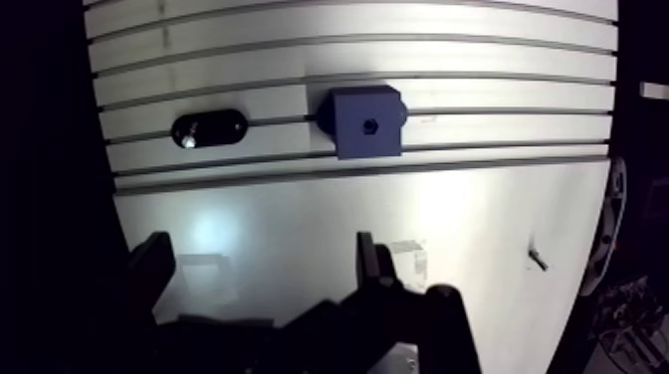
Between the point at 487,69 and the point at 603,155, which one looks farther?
the point at 603,155

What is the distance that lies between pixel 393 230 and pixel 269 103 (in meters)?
0.247

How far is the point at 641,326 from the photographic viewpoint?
1.665m

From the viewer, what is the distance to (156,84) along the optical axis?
45.2cm

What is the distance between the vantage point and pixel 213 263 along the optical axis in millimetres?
550

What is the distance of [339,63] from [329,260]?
0.913ft

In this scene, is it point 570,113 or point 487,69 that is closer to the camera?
point 487,69

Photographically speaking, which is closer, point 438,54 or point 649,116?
point 438,54

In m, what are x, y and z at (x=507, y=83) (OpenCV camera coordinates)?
(0.245, -0.159, 0.471)

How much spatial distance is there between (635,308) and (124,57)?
270.3 centimetres

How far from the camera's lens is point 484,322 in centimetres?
62.8

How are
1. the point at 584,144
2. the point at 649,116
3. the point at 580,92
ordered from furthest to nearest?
the point at 649,116, the point at 584,144, the point at 580,92

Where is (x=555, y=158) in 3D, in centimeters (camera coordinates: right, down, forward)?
(35.0, -6.0, 51.9)

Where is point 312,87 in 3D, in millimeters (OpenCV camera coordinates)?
(-23, -139, 468)

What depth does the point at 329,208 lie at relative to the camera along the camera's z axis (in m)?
0.523

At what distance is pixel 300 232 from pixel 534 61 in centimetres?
41.7

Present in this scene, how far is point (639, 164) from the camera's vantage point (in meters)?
1.582

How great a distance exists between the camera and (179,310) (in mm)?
585

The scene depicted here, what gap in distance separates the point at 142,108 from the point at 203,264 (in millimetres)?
246

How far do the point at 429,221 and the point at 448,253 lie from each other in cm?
6.7

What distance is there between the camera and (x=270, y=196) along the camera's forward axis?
51.2 centimetres

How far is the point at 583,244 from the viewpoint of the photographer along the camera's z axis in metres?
0.574

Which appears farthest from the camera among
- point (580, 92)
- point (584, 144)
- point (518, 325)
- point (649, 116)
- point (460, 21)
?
point (649, 116)
